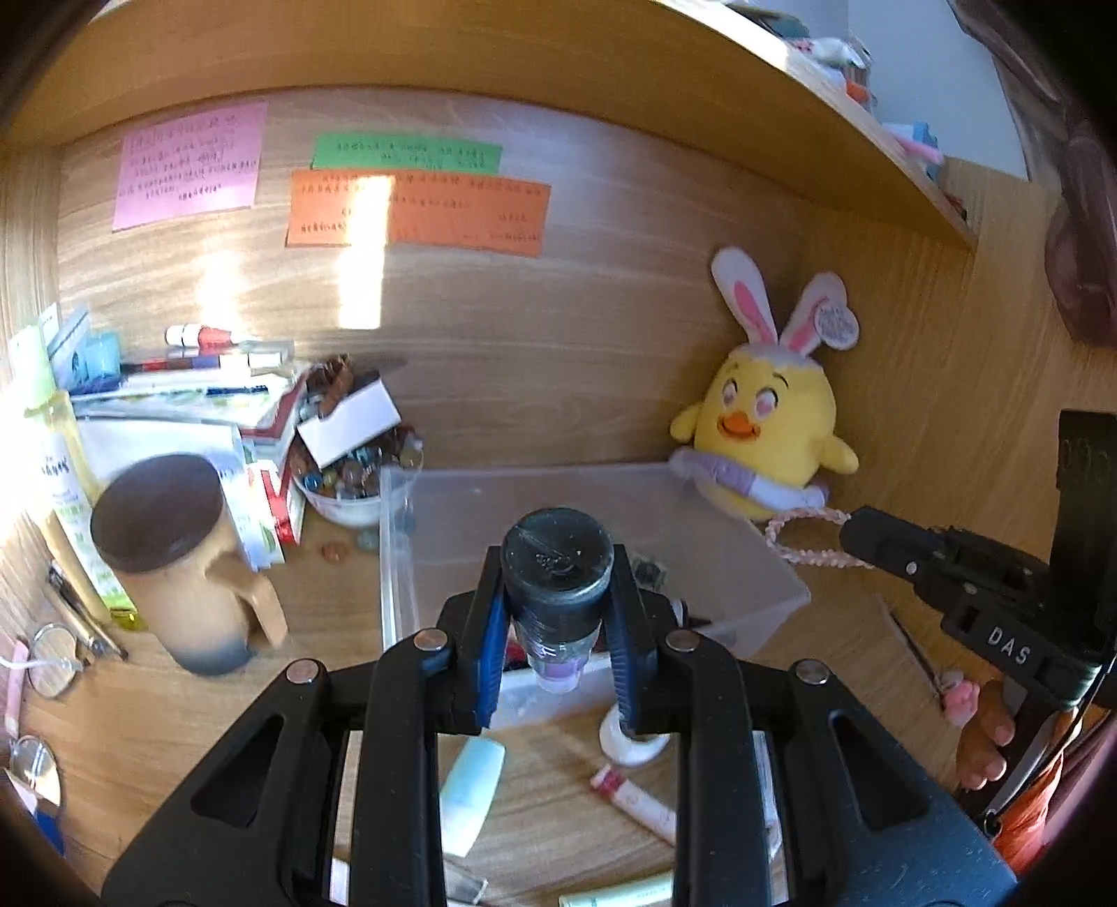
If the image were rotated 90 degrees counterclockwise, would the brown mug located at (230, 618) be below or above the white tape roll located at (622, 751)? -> Below.
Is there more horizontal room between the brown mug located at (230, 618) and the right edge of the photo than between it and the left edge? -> Yes.
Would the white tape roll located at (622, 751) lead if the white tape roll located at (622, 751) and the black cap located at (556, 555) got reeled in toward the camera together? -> No.
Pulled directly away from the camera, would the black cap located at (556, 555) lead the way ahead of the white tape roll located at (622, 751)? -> No.
